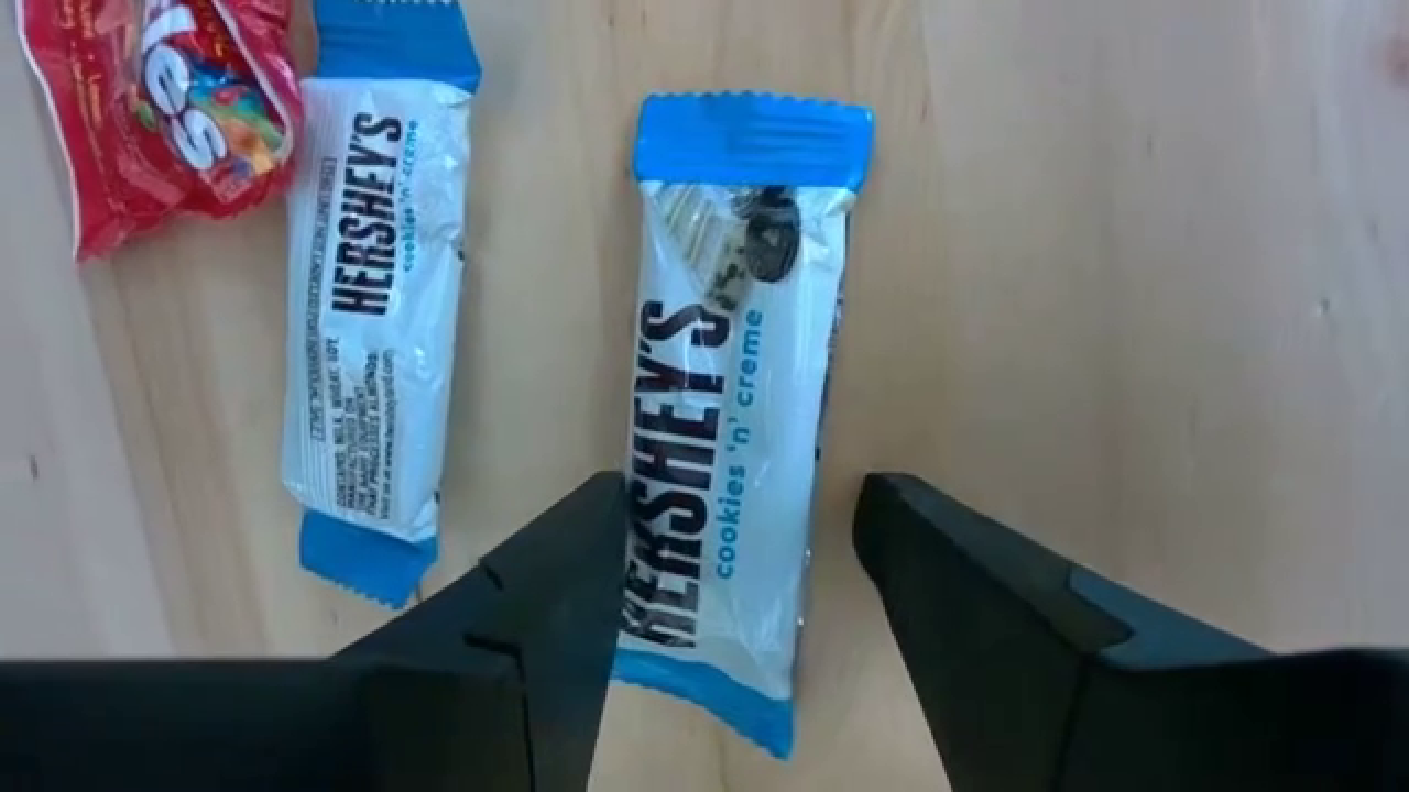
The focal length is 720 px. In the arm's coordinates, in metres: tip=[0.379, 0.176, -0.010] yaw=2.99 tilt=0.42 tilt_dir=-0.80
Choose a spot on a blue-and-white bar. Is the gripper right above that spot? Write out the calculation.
Blue-and-white bar: at (734, 386)
Where the gripper would land: (771, 513)
Gap right in the image ≈ -0.003 m
Gap up in the image ≈ 0.021 m
Image right, in the arm's axes = (cos(yaw), sin(yaw)) = (cos(2.99), sin(2.99)) = (-0.989, 0.151)
Image up, in the arm's axes = (-sin(yaw), cos(yaw)) = (-0.151, -0.989)
Move = gap right × image right + gap up × image up = -0.003 × (-0.989, 0.151) + 0.021 × (-0.151, -0.989) = (0.000, -0.021) m
Target = tip + move = (0.379, 0.176) + (0.000, -0.021) = (0.379, 0.155) m
Length of the move = √(0.000² + (-0.021)²) = 0.021 m
Lined up (within 0.02 m)? 0.021 ≥ 0.02, so no
